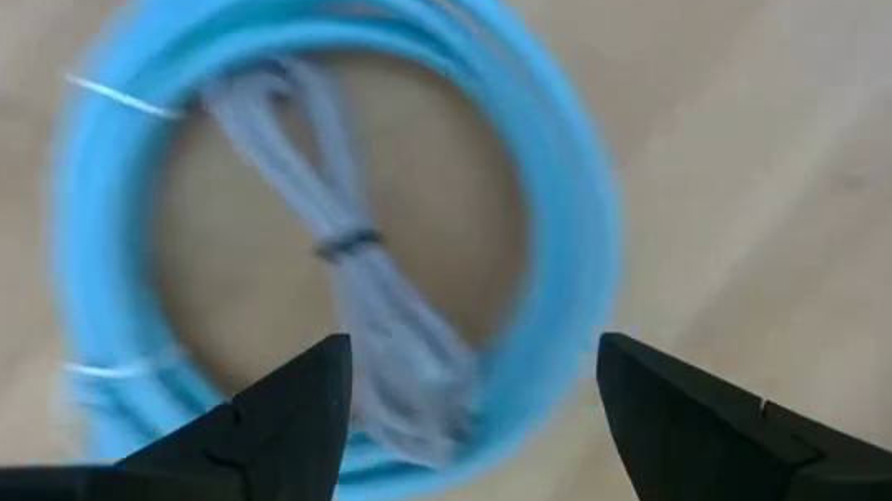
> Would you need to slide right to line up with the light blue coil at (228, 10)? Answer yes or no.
No.
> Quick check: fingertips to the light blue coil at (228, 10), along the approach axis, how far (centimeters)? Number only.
3.1
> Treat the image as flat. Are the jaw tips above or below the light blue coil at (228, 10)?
Below.
